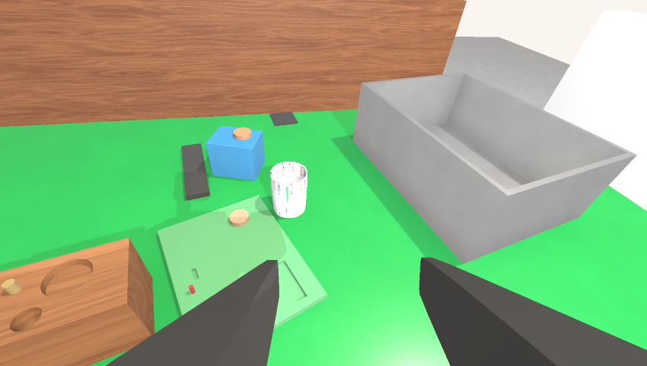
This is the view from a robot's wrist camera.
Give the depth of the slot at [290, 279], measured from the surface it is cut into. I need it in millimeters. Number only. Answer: 4
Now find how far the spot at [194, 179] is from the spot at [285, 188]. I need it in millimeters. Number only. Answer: 162
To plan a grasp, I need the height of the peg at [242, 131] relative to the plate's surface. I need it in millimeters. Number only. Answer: 6
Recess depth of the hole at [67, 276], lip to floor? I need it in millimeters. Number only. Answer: 7
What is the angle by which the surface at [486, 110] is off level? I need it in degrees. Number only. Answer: 90
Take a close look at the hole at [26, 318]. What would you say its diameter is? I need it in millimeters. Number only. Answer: 18
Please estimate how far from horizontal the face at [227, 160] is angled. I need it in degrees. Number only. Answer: 90
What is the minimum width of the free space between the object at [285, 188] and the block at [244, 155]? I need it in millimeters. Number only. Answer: 54
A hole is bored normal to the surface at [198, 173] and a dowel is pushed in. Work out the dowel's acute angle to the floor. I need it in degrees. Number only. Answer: 90
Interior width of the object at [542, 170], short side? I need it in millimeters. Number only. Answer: 216
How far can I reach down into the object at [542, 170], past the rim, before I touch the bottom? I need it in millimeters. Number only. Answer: 107
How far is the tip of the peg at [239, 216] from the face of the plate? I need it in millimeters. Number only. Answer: 6
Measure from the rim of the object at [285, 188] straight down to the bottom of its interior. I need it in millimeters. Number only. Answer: 56
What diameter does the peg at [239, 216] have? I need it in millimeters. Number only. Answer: 25
